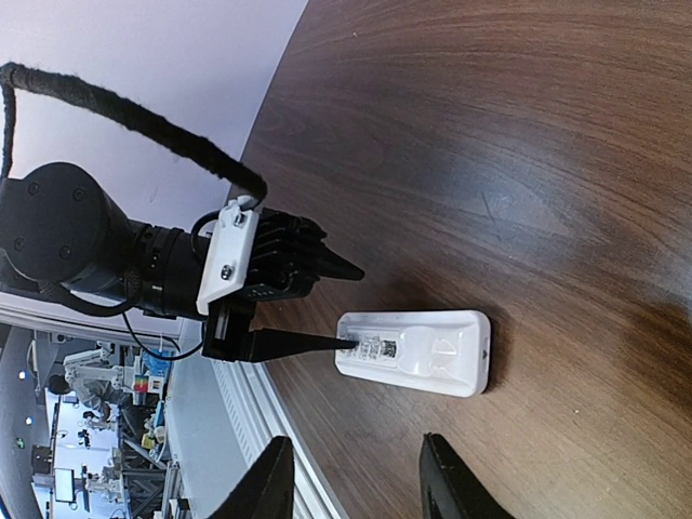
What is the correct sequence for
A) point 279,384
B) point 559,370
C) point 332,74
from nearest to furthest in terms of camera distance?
point 559,370 < point 279,384 < point 332,74

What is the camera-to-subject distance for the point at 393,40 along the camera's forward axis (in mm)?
332

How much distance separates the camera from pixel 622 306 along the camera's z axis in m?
0.139

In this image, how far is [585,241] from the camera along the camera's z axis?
0.525ft

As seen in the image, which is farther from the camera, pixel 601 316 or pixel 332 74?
pixel 332 74

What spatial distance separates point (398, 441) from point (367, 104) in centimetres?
30.4

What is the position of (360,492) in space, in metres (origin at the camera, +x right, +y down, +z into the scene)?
(0.007, 0.187, 0.251)

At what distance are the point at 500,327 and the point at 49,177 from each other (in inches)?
9.70

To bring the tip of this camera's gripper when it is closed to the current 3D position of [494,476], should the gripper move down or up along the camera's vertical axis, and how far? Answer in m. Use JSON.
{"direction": "down", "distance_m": 0.069}

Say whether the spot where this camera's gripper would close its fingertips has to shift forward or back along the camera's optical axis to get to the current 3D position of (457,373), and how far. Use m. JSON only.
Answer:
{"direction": "forward", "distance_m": 0.096}

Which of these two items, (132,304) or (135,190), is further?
(135,190)

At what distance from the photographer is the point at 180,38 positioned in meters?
0.551

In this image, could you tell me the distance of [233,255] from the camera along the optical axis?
16.4cm

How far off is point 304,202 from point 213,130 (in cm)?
37.8

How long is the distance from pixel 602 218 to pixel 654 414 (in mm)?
98

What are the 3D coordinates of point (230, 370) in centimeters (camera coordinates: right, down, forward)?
(-17.6, 16.5, 50.0)

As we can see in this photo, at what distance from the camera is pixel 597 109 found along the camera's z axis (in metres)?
0.160

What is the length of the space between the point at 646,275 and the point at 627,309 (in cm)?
1.8

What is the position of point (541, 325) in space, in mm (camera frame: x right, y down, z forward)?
(99, 36, 173)

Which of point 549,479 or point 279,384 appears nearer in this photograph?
point 549,479

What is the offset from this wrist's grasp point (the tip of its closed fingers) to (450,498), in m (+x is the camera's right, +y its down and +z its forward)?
(0.019, -0.005, -0.030)

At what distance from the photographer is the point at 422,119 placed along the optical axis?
27.6cm

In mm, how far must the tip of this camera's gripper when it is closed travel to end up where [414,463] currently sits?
157

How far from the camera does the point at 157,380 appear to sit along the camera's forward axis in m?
0.918

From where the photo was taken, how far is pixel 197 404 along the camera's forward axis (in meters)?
0.631

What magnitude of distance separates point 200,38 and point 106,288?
59.6cm

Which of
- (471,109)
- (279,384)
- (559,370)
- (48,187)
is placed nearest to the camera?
(48,187)
